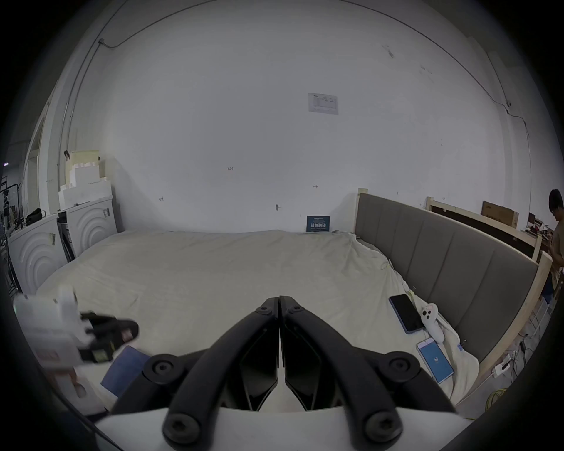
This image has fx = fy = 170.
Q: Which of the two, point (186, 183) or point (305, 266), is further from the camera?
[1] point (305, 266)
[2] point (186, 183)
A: 2
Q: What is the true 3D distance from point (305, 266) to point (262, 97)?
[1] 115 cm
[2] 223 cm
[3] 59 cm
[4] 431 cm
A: 1
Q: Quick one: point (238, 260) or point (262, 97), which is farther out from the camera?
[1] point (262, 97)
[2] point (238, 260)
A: 1
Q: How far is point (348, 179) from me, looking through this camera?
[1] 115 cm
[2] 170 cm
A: 1
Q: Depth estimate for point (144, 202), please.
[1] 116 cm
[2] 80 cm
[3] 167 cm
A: 1
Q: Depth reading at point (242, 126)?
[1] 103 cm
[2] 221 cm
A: 1
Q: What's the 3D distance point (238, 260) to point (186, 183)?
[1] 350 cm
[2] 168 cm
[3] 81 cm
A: 3
